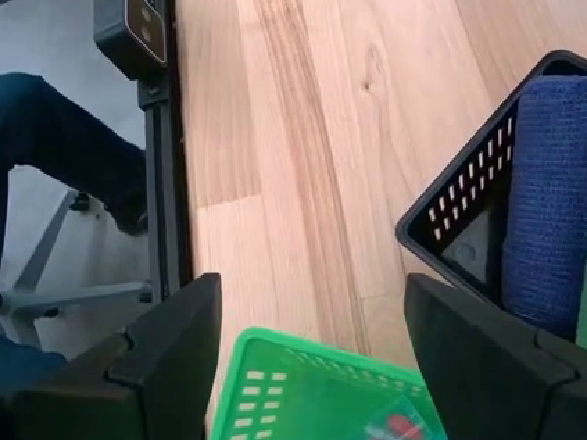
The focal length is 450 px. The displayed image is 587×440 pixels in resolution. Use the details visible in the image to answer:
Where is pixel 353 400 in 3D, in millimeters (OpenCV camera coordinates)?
(30, 92, 231)

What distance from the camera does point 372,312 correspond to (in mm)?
242

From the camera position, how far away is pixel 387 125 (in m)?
0.272

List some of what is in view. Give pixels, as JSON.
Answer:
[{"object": "green mesh basket", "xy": [286, 394]}]

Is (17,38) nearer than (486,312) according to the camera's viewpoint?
No

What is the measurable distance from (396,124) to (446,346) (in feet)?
0.666

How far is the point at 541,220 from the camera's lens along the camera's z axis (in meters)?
0.191

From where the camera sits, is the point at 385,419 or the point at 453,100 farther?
the point at 453,100

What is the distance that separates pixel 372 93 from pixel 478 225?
0.102 metres

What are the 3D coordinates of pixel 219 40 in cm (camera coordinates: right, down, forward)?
(-5.3, -13.0, 32.5)

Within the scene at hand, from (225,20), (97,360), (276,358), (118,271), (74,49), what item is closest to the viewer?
(97,360)

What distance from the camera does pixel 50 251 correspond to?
4.187ft

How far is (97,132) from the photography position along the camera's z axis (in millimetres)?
730

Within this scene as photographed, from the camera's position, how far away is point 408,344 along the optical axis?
233mm

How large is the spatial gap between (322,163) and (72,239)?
118.9 cm

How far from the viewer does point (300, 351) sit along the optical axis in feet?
0.645

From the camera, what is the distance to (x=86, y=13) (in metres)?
1.594

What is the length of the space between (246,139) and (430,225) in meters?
0.136
